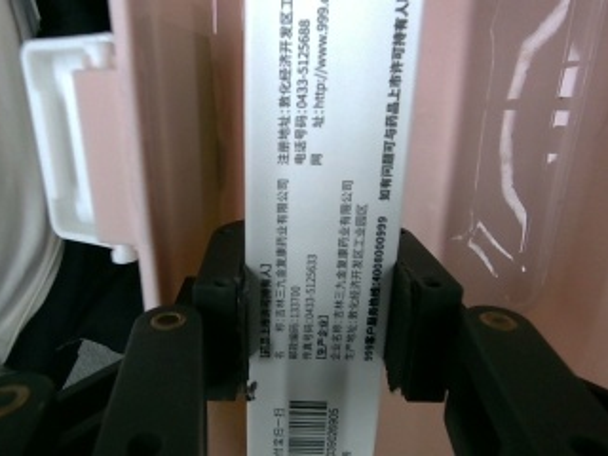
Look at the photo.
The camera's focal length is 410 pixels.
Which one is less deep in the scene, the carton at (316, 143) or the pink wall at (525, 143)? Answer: the carton
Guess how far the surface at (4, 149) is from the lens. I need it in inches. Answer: 7.6 in
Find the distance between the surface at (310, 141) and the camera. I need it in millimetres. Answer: 74 mm
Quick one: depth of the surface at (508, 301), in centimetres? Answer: 21.7 cm
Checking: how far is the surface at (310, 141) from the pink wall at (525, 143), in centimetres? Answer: 15.5 cm
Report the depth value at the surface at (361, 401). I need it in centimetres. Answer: 9.3 cm
